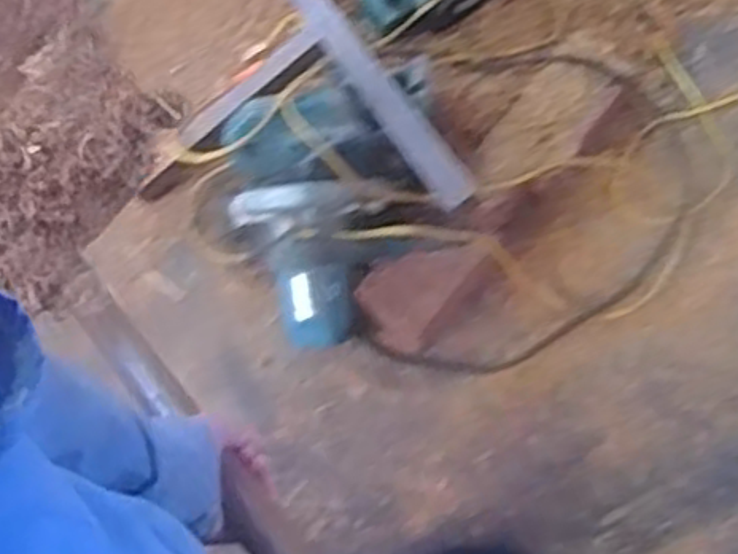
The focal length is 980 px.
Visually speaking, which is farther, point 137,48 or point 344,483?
point 137,48

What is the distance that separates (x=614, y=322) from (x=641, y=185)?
0.202m

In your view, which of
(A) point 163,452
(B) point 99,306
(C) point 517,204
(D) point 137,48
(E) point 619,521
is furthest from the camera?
(D) point 137,48

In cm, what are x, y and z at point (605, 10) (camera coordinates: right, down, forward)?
(34.8, -39.2, 143.6)

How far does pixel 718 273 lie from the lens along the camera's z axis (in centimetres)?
129.4

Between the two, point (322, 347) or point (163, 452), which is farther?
point (322, 347)

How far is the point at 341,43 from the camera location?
4.451ft

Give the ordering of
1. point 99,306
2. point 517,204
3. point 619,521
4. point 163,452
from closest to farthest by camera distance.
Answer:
point 163,452 → point 99,306 → point 619,521 → point 517,204

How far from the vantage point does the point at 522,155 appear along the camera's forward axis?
1.303m

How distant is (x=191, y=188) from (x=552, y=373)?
1.886 feet

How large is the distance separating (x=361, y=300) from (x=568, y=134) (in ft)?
1.164

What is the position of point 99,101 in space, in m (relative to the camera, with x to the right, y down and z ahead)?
(-0.217, -0.141, 0.778)

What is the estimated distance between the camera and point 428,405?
128.7 cm

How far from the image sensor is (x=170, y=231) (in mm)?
1418

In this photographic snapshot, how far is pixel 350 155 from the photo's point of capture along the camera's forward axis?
4.028 ft

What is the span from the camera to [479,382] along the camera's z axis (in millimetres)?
1286

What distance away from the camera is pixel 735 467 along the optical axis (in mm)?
1199

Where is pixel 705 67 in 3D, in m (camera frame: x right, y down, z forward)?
(0.485, -0.302, 1.414)

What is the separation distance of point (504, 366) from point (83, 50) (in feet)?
2.310

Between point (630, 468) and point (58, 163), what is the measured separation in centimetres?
80.0

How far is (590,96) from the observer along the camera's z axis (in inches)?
51.82

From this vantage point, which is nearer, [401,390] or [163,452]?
[163,452]

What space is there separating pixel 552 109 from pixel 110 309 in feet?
2.447
